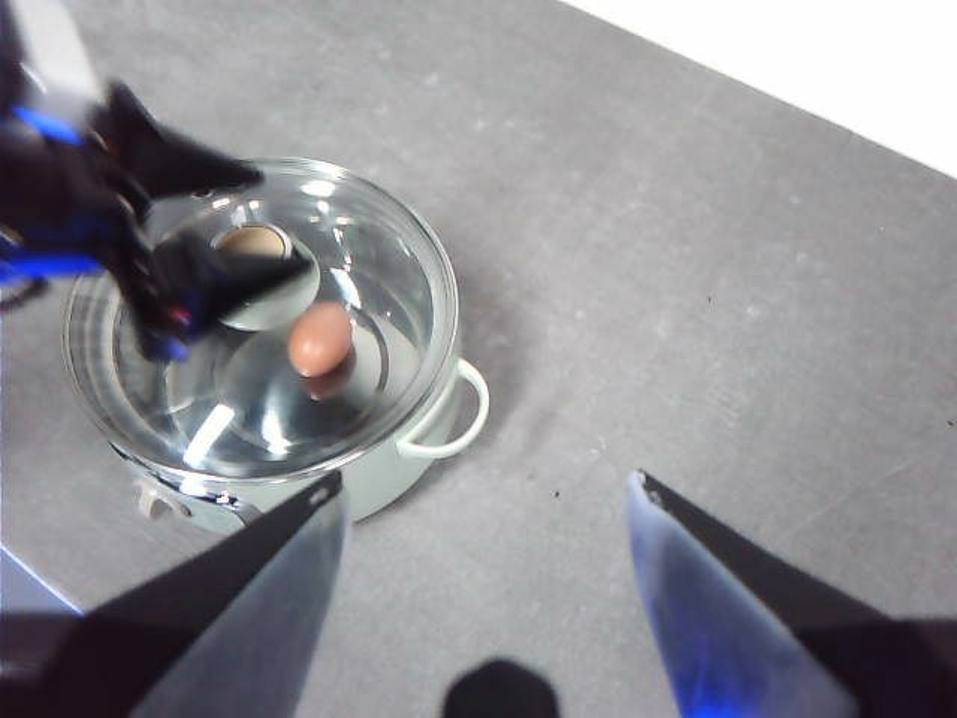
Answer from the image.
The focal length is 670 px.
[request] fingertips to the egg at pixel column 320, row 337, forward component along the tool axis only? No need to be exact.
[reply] That'd be 34 centimetres.
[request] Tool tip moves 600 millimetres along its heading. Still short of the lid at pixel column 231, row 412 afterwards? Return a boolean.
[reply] False
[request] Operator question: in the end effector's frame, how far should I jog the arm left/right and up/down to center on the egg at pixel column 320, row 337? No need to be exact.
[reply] It's 12 centimetres to the left and 9 centimetres down in the gripper's frame.
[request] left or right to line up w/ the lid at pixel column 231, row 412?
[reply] Left.
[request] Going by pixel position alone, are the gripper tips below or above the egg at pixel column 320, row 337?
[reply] The gripper tips appear below the egg at pixel column 320, row 337 in the image.
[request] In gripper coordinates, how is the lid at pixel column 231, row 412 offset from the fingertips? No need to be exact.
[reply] The TCP reaches the lid at pixel column 231, row 412 after a tool-frame translation of 19 centimetres to the left, 15 centimetres down and 35 centimetres forward.
